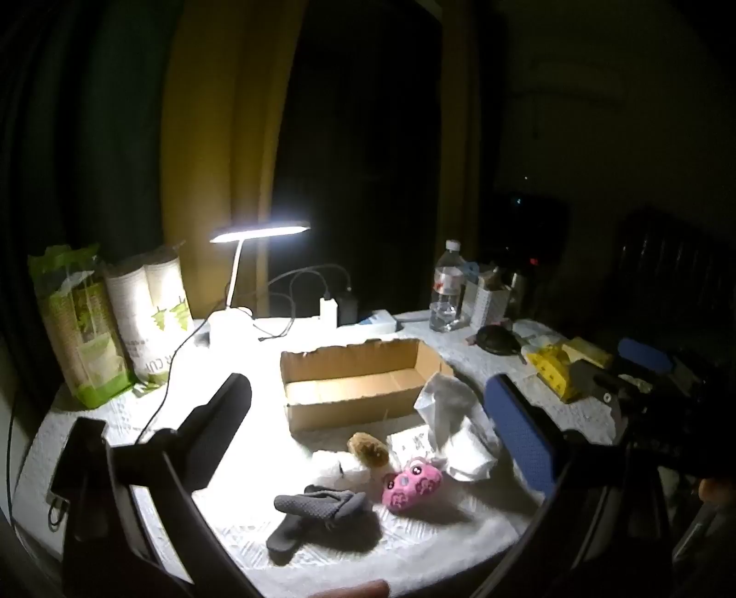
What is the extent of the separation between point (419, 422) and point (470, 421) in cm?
8.4

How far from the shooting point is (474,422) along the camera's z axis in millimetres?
374

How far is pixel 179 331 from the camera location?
0.416 metres

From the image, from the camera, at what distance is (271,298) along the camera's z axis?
78.8 cm

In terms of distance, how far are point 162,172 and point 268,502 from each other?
2.091 feet

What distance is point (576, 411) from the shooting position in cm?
41.3

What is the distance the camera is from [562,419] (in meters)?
0.397

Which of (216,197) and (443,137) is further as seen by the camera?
(443,137)

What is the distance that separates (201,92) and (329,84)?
511 mm

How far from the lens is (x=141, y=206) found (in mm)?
459

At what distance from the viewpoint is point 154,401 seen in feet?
1.137

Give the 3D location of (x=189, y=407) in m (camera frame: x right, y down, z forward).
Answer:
(-0.283, 0.178, 0.362)

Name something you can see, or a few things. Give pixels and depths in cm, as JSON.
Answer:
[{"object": "pink plush toy", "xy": [411, 483], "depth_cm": 26.8}, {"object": "grey glove", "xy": [317, 510], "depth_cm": 22.9}, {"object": "open cardboard box", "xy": [350, 352], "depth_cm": 48.3}, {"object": "lit desk lamp", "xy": [260, 230], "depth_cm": 35.8}, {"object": "crumpled white cloth", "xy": [455, 427], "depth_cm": 35.4}]

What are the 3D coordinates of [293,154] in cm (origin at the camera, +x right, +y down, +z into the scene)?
(-22.2, -43.3, 76.3)

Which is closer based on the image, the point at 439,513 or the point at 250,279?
the point at 439,513

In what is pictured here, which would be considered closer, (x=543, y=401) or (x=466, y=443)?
(x=466, y=443)

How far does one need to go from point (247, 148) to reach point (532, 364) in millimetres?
815

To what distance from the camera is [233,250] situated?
64.1 cm
